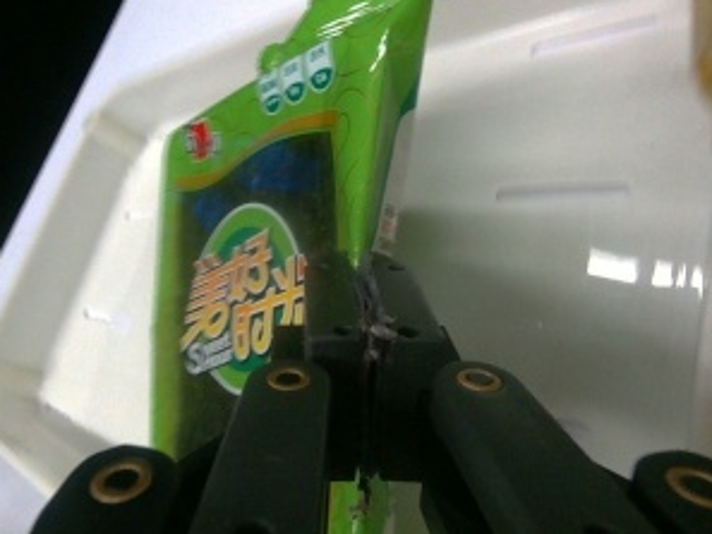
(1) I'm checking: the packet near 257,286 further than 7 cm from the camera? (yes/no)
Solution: Yes
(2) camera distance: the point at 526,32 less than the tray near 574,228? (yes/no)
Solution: No
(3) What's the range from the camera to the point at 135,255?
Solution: Roughly 28.2 cm
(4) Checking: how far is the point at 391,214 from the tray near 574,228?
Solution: Roughly 6.5 cm
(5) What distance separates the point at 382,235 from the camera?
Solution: Roughly 10.8 cm
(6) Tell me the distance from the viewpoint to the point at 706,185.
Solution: Roughly 13.5 cm
